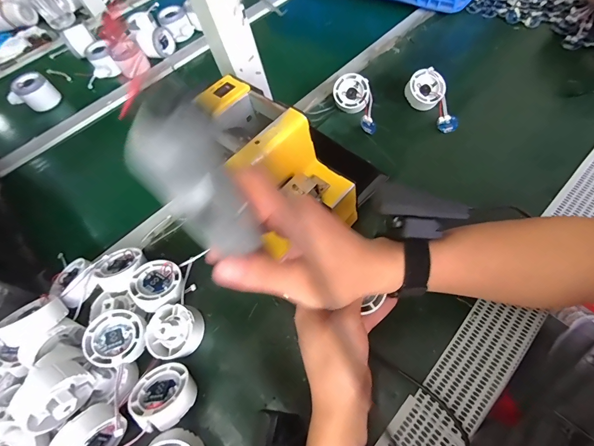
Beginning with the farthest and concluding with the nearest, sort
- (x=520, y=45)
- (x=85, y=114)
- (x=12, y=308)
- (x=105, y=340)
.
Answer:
(x=85, y=114), (x=520, y=45), (x=12, y=308), (x=105, y=340)

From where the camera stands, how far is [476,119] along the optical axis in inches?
17.43

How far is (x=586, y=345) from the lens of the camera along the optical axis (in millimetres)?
443

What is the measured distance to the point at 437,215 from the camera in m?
0.24

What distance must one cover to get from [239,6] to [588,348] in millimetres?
647

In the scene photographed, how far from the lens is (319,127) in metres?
0.50

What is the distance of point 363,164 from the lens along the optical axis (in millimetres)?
447

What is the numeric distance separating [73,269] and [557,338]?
2.183 ft

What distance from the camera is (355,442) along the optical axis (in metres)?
0.25

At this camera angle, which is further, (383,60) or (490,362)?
(383,60)

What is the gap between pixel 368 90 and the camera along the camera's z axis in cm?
47.9

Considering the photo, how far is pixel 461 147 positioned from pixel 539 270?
25.0 centimetres

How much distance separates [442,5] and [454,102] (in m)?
0.26

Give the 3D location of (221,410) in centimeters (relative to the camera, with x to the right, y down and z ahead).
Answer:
(-7.1, 18.1, 33.3)

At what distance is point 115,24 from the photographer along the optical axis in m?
0.88

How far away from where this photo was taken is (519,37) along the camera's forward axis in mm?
533

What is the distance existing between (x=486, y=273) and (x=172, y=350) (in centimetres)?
31.8

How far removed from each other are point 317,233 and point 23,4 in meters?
1.09

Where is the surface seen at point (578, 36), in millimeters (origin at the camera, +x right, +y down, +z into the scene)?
(475, -315, 490)

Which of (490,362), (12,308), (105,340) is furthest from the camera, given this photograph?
(12,308)

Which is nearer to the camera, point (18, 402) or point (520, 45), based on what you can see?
point (18, 402)

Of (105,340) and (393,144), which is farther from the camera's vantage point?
(393,144)

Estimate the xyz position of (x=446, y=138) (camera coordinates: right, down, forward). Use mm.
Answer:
(218, -124, 446)
